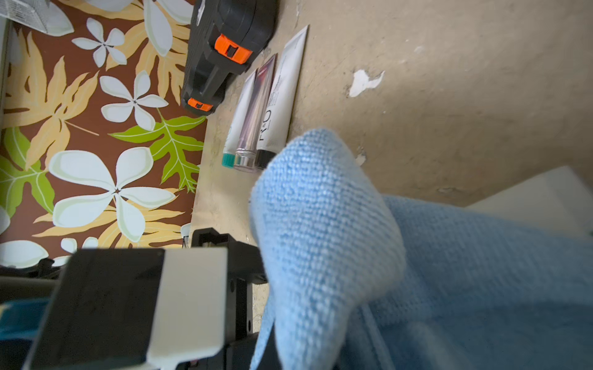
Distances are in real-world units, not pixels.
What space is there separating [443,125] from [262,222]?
4.49 inches

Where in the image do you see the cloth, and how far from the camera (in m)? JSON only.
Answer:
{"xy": [320, 240], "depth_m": 0.058}

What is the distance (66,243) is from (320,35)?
747 millimetres

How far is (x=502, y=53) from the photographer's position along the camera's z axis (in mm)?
101

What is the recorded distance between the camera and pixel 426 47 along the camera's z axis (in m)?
0.131

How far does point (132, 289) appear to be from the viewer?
62 millimetres

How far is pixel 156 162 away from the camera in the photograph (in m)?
0.616

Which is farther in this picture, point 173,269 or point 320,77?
point 320,77

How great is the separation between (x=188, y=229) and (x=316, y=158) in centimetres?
74.6

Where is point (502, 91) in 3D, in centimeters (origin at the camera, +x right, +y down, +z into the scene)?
(10.0, -4.2, 10.0)

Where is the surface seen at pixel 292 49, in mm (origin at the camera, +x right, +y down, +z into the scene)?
(-3, -150, 247)

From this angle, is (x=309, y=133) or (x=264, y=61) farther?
(x=264, y=61)

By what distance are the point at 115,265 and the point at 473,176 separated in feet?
0.504

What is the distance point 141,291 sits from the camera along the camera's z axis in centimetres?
6.2

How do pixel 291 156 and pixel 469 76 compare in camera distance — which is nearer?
pixel 291 156

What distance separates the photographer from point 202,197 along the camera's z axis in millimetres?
564

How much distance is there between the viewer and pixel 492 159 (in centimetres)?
10.0

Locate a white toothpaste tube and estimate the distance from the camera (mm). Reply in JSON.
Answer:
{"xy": [283, 92], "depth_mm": 235}

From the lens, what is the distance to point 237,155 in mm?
289
